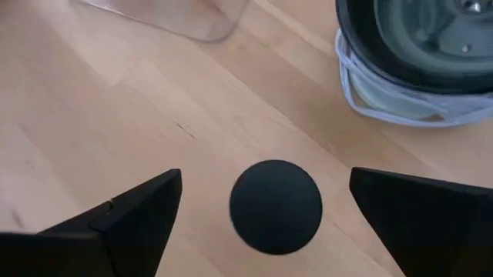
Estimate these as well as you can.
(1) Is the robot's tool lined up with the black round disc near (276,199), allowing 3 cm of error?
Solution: Yep
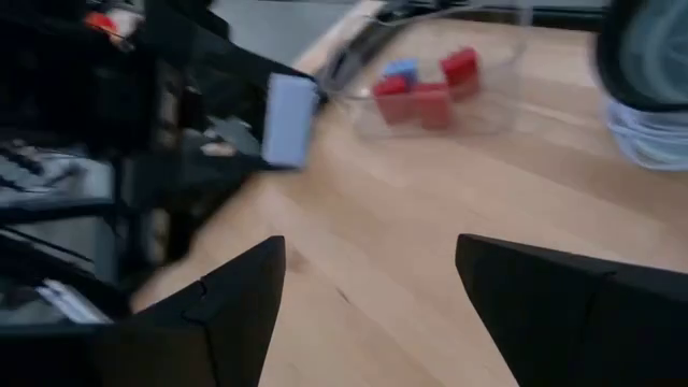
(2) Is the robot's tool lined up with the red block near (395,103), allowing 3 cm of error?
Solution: Nope
